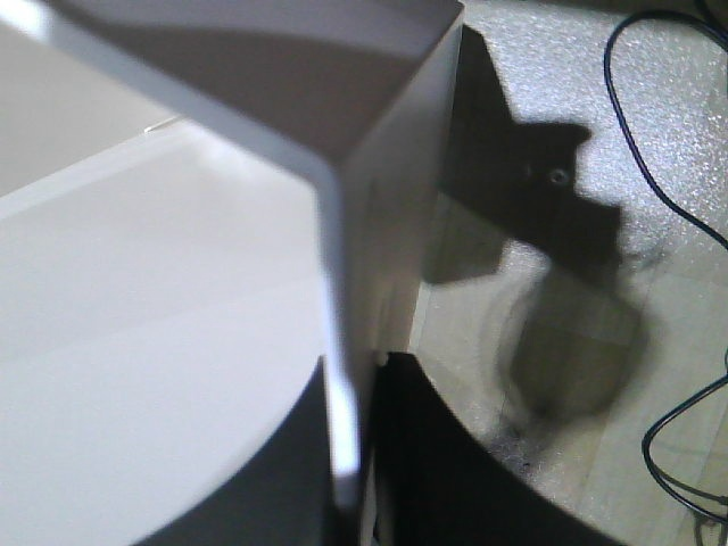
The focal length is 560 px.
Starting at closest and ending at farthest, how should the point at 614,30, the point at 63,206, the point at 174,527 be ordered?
1. the point at 174,527
2. the point at 63,206
3. the point at 614,30

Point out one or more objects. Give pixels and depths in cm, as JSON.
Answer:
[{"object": "bin", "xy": [172, 308], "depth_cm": 30.7}, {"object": "thin wall", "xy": [342, 377], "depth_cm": 9.7}]

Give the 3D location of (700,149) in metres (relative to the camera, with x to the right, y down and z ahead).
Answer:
(0.341, -0.108, 0.579)

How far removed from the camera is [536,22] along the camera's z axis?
0.61 m

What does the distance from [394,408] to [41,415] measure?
22.1 centimetres

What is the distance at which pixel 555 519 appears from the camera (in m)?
0.06

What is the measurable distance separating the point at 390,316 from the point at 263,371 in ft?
0.46

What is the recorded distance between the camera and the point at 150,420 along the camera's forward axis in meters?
0.26

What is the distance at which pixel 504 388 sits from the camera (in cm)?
73.0

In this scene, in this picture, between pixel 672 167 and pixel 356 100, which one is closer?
pixel 356 100

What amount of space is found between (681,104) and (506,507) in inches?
24.62

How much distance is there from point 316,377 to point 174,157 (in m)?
0.39

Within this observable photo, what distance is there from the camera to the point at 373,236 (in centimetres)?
11.2

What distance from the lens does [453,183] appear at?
26.48 inches

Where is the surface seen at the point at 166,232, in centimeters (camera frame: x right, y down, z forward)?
(-12.6, -1.5, 36.1)

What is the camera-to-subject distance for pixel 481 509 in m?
0.06

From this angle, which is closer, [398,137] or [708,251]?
[398,137]

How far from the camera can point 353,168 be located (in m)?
0.08
